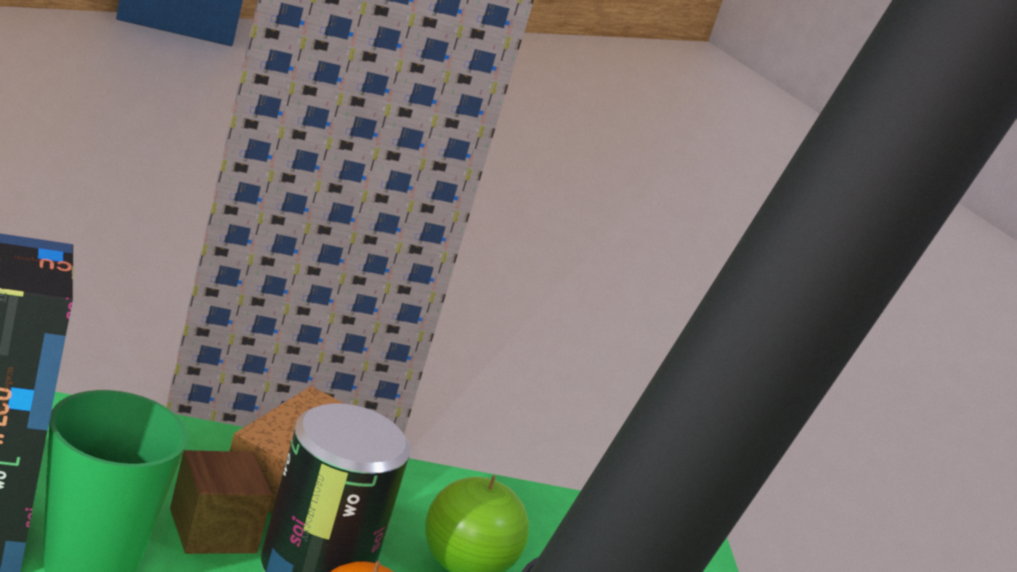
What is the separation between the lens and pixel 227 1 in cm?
422.3

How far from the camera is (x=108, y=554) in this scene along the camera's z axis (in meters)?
1.038

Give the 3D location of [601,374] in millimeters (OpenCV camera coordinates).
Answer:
(175, 168, 3280)

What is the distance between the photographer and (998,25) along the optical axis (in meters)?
0.626

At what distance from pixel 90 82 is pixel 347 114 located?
151.1cm

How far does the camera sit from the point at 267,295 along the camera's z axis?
8.632 ft

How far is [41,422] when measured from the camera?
1003 mm

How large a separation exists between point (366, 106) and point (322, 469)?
1492 mm

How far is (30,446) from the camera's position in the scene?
3.311ft

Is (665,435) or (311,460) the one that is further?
(311,460)

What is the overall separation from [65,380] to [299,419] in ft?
5.761

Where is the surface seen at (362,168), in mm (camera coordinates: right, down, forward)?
(-213, -172, 2550)

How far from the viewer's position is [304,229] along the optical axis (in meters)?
2.586

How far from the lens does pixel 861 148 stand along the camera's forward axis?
65.7 centimetres

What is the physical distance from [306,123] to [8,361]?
1.554 m

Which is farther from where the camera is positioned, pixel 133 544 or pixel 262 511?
pixel 262 511

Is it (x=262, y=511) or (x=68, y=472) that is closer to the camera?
(x=68, y=472)

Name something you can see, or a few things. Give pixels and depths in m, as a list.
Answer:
- cup [102, 493]: 1.011 m
- can [335, 490]: 1.066 m
